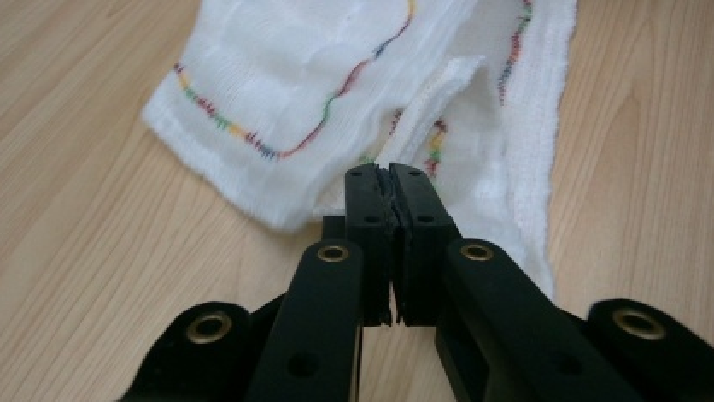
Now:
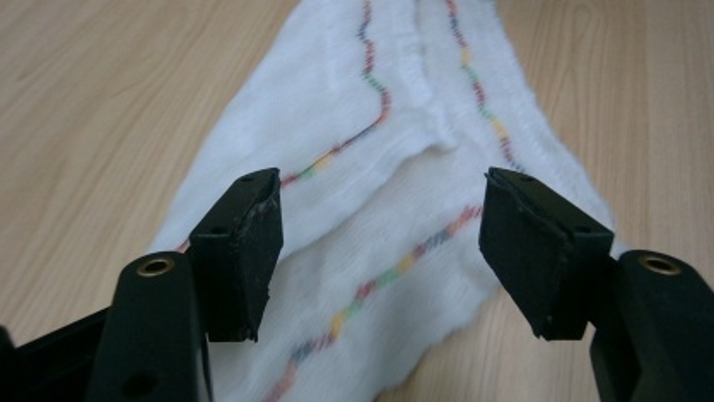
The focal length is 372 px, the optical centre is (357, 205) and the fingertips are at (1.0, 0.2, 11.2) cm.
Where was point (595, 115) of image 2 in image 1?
[671, 71]
